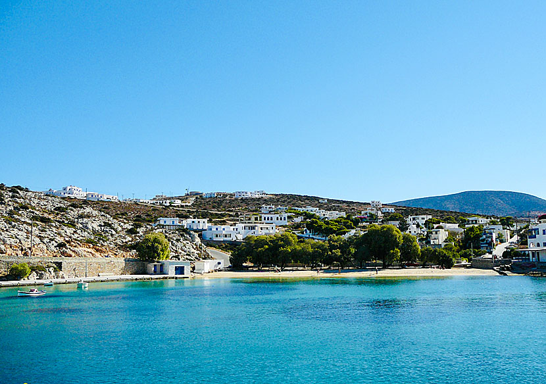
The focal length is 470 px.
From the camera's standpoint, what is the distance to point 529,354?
62.2 feet

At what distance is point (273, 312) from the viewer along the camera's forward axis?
30.9 meters

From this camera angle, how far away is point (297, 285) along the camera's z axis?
49906 mm

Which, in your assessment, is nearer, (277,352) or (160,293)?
(277,352)

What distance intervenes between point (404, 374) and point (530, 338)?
29.7ft

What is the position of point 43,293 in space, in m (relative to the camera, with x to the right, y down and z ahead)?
(-20.39, 9.04, 41.53)

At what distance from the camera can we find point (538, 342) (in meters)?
20.8

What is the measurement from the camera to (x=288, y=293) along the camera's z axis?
4203 cm

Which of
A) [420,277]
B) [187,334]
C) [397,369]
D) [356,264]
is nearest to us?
[397,369]

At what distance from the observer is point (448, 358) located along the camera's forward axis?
60.9 ft

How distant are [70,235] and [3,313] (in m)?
36.9

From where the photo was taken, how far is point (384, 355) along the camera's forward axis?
63.2ft

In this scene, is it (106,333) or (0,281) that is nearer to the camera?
(106,333)

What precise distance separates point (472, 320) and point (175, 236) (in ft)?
194

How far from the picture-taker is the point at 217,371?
17.2 metres

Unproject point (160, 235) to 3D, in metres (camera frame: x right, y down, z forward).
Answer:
(-16.28, 6.22, 67.38)

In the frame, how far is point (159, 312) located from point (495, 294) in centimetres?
2680

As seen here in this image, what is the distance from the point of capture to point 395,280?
54688 millimetres

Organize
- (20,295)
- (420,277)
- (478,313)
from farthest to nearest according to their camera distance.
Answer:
1. (420,277)
2. (20,295)
3. (478,313)

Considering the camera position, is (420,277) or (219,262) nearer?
(420,277)

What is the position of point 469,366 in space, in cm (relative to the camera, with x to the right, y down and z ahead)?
(727, 647, 1730)

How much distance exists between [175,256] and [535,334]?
56933 mm

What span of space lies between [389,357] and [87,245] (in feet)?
182
